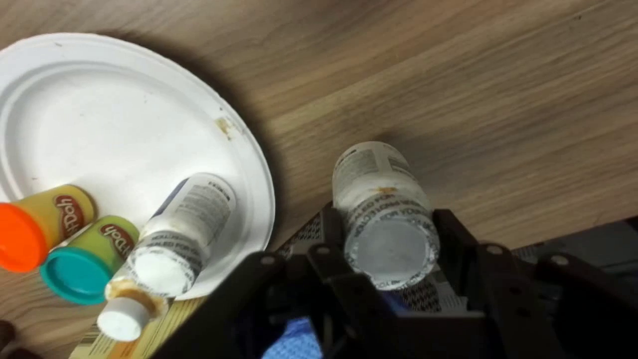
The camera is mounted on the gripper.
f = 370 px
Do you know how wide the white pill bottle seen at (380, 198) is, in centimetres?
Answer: 3.9
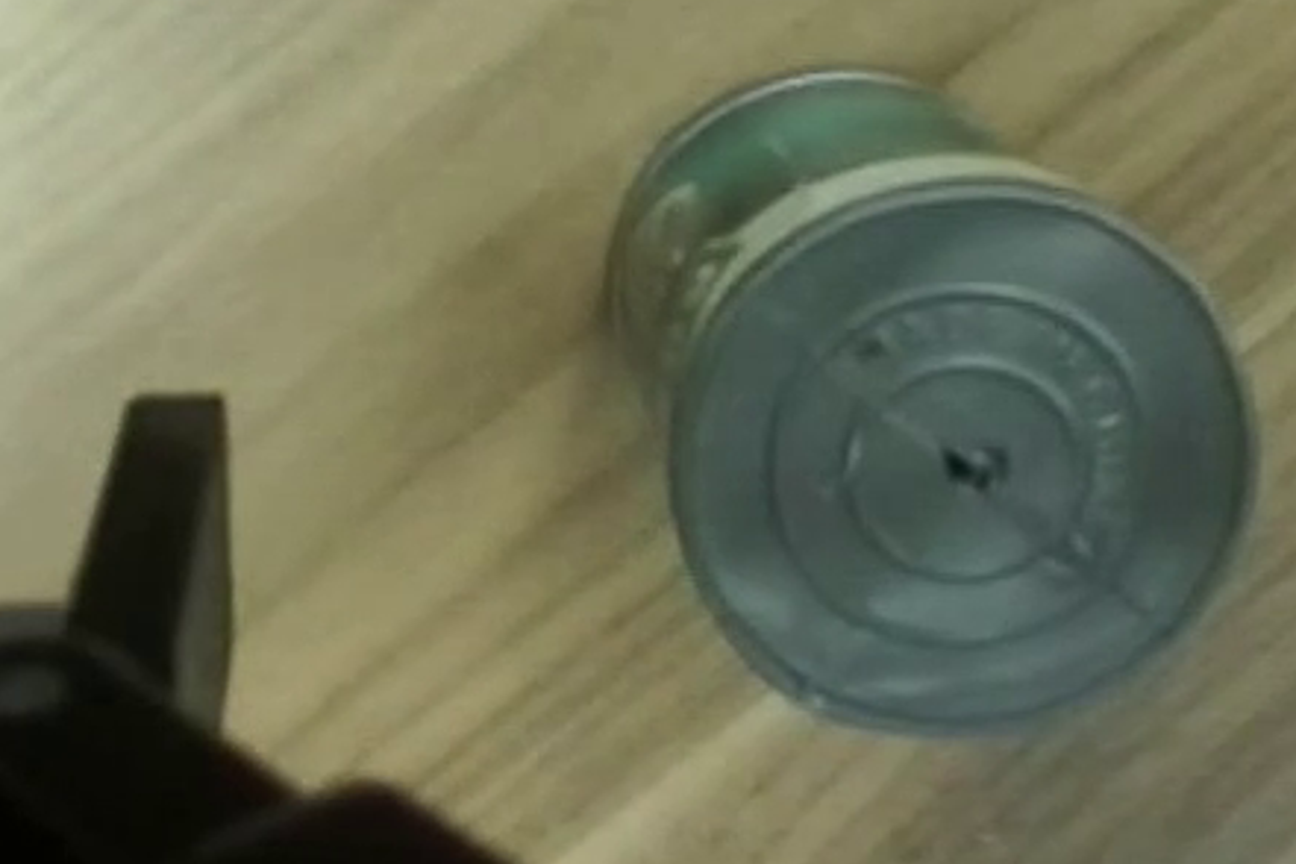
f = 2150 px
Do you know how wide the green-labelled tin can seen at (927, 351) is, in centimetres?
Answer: 4.3
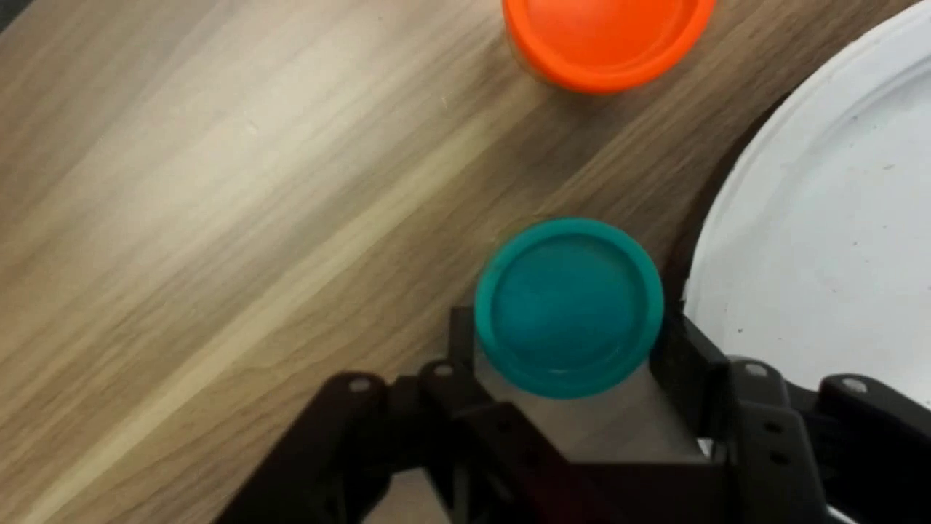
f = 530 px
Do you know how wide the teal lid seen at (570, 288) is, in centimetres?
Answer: 5.1
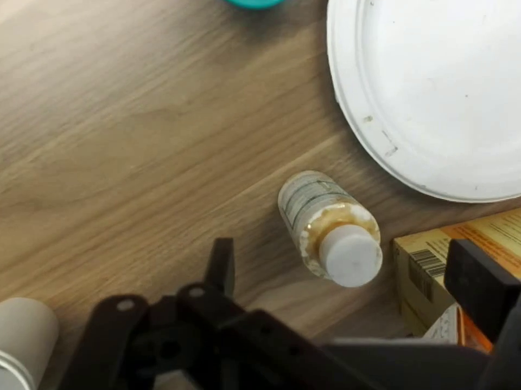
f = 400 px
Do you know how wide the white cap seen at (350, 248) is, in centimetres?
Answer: 2.8
